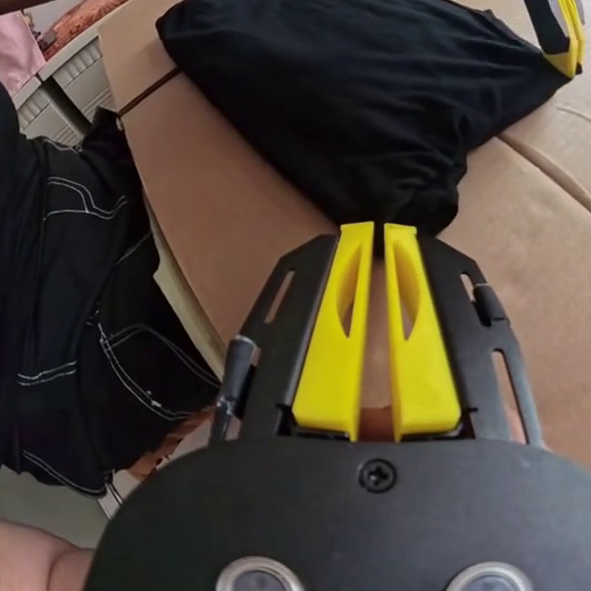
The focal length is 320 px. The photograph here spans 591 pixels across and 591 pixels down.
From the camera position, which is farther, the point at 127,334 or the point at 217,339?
the point at 127,334

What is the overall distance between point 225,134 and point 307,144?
14.0cm

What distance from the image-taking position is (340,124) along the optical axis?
28.1cm

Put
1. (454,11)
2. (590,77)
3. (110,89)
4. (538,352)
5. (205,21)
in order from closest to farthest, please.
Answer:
(538,352) → (590,77) → (454,11) → (205,21) → (110,89)

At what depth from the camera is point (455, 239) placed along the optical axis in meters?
0.27

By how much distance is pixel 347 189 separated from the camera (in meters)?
0.28

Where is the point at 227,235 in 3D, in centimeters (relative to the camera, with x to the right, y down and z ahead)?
(-7.3, -6.0, 33.6)

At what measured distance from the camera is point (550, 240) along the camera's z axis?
0.24m

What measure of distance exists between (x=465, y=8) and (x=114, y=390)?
0.79 metres

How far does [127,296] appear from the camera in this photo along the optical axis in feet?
1.40

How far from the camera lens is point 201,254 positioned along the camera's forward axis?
1.118ft

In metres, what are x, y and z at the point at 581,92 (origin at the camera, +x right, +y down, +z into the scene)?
(0.387, -0.273, 0.258)

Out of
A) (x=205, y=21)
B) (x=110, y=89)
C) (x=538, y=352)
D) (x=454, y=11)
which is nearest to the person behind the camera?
(x=538, y=352)

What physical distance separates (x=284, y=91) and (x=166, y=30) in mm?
407

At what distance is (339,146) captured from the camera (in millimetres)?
285

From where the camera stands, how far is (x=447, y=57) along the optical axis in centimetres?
30.5

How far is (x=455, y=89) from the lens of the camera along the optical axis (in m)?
0.27

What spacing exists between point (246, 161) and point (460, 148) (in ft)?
0.79

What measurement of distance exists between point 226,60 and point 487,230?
1.333ft

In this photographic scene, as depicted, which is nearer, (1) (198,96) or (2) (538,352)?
(2) (538,352)

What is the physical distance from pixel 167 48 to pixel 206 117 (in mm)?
235

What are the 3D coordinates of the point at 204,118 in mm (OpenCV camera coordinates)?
(-141, -238, 406)

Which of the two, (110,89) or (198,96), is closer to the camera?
(198,96)
